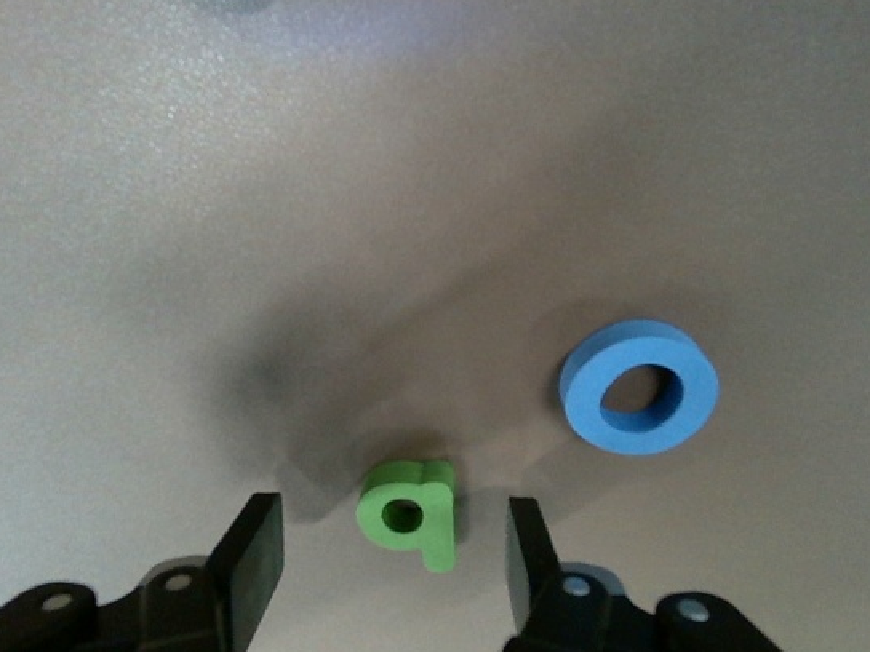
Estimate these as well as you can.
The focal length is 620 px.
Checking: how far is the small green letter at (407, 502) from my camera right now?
About 161 millimetres from the camera.

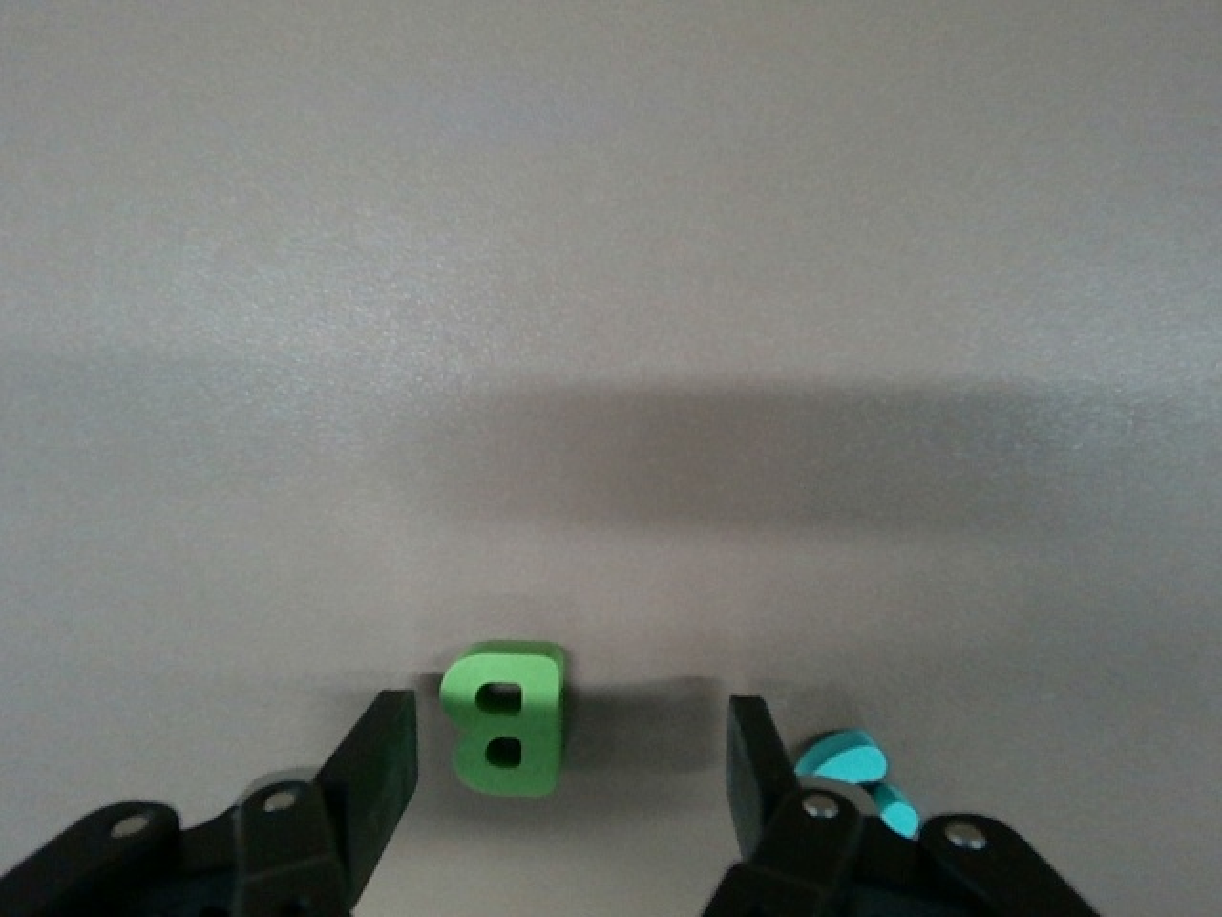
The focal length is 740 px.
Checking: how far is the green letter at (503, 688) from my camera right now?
About 159 millimetres from the camera.

